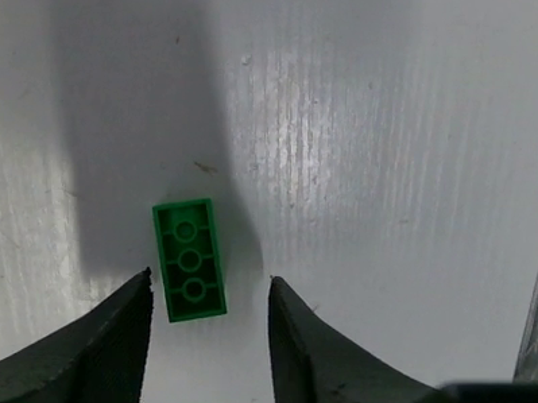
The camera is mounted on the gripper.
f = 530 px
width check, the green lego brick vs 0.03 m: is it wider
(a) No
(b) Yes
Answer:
a
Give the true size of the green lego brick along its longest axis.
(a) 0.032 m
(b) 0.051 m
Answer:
a
